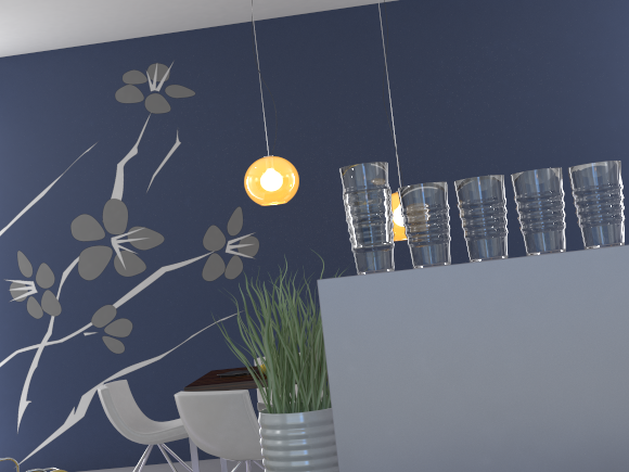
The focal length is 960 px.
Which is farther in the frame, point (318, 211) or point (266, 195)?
point (318, 211)

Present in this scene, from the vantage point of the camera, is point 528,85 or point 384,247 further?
point 528,85

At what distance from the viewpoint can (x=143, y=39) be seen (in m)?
7.89

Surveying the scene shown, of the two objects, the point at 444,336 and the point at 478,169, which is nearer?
the point at 444,336

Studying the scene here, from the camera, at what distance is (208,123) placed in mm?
7837

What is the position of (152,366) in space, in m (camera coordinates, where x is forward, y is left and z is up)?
(7.76, 1.32, -1.06)

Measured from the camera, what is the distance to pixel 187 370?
25.4 feet

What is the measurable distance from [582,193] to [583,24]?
268 inches

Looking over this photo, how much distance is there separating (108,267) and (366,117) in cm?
242

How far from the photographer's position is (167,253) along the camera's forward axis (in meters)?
7.80

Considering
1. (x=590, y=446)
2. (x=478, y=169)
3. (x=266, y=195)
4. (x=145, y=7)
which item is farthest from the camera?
(x=478, y=169)

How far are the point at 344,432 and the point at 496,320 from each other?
0.26m

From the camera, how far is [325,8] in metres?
7.78

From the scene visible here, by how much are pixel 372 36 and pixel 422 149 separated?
39.2 inches

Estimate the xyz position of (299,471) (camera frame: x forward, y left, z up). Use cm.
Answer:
(148, 2, -36)

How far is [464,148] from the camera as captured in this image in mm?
7746

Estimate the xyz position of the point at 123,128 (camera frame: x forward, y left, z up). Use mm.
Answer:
(7864, 1581, 888)

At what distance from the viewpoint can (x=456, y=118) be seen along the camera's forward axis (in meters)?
7.76

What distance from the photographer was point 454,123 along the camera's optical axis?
7.76 metres

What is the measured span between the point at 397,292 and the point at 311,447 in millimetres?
300

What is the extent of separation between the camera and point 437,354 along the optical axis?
53.3 inches

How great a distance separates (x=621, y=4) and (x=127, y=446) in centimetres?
527

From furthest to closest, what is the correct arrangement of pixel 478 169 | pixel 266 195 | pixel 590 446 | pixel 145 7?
pixel 478 169 > pixel 145 7 > pixel 266 195 > pixel 590 446
